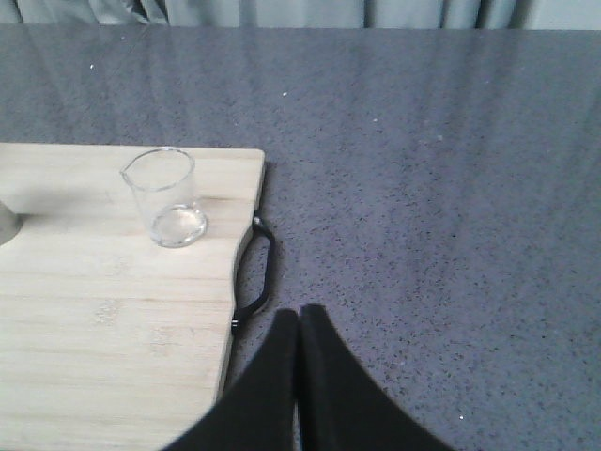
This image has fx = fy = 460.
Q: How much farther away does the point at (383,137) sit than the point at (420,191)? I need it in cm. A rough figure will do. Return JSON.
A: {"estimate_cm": 6}
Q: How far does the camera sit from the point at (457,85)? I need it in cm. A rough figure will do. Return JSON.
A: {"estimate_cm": 56}
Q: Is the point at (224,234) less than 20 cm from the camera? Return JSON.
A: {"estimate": false}
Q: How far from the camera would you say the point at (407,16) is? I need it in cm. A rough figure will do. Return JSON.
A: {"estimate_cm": 68}
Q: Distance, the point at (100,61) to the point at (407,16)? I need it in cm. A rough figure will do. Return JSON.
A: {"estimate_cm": 43}
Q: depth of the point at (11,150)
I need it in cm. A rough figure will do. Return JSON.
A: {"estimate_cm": 45}
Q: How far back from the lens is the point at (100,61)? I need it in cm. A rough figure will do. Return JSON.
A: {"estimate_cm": 62}
